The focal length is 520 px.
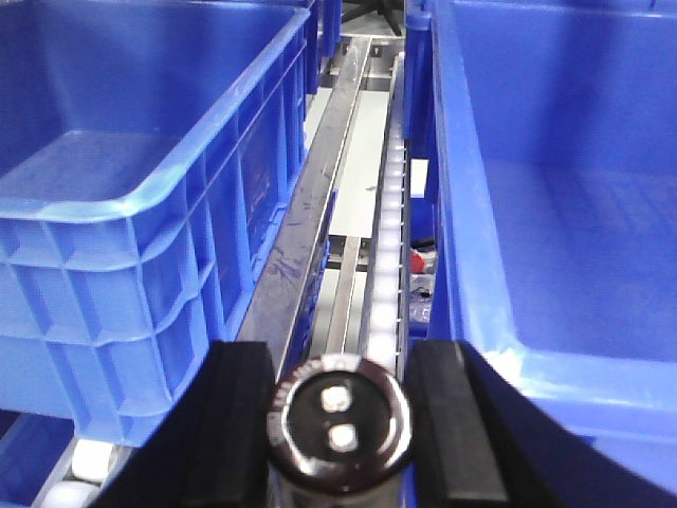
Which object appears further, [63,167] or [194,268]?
[63,167]

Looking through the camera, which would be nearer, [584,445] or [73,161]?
[584,445]

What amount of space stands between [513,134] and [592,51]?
4.37 inches

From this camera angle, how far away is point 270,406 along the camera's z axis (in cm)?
9.4

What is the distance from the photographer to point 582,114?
56.8 centimetres

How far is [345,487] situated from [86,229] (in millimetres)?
181

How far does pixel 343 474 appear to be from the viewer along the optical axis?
0.09 meters

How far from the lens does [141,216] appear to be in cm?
22.9

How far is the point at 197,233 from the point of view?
0.29 m

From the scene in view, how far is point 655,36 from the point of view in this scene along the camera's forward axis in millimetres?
514

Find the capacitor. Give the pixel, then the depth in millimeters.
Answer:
(339,425), 92 millimeters

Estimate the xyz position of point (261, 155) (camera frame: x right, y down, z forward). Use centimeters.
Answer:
(-6.2, -6.8, 43.3)

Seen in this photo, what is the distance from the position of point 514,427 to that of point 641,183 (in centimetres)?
58.0

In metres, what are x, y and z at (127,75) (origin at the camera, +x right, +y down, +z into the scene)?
(-0.243, -0.189, 0.617)

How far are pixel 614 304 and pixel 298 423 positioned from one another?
0.41 m

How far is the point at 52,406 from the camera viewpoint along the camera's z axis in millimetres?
310

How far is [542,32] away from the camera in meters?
0.54

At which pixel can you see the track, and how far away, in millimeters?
[387,239], 520 millimeters

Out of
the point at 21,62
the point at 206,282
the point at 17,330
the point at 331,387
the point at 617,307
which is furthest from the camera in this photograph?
the point at 21,62
